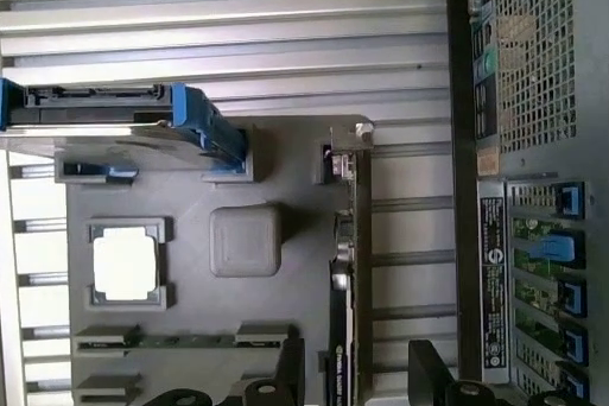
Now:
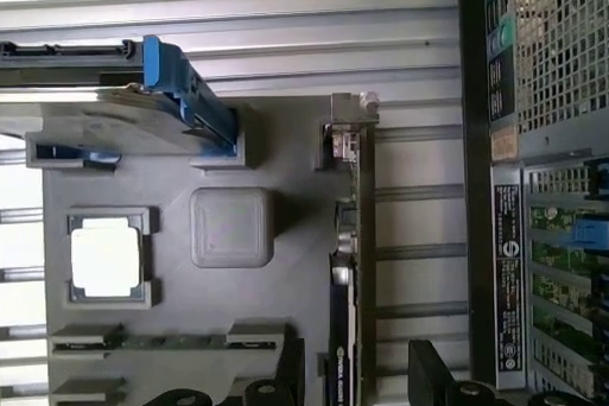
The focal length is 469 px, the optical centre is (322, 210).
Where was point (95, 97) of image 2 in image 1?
[129, 132]
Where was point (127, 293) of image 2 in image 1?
[144, 297]
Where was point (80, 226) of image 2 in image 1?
[101, 235]
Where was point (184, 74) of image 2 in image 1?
[205, 112]
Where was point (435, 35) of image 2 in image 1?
[426, 59]
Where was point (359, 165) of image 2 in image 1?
[356, 182]
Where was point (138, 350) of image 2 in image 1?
[154, 349]
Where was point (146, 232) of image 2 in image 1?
[162, 240]
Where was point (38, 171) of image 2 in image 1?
[62, 185]
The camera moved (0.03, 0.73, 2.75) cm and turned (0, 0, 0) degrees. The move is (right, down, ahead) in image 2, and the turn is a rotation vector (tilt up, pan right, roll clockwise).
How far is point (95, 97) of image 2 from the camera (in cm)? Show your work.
Same point in image 1: (129, 132)
Lens distortion: small
With the camera's turn undone = (129, 132) rotated by (0, 0, 0) degrees = (129, 132)
Disparity in y = 132 - 97 = 35 px
Pixels from centre = 132 - 210 = -78 px
Depth = (focal length × move down - pixels from centre × move ahead) / disparity = (469 × 0.73 - (-78) × 2.75) / 35 = (342.37 - (-214.5)) / 35 = 556.87 / 35 = 15.9 cm
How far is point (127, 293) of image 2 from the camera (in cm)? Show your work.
Same point in image 1: (144, 297)
Lens distortion: small
With the camera's turn undone = (144, 297) rotated by (0, 0, 0) degrees = (144, 297)
Disparity in x = 144 - 127 = 17 px
Pixels from centre = 144 - 322 = -178 px
Depth = (focal length × move right - pixels from centre × move ahead) / disparity = (469 × 0.03 - (-178) × 2.75) / 17 = (14.07 - (-489.5)) / 17 = 503.57 / 17 = 29.6 cm
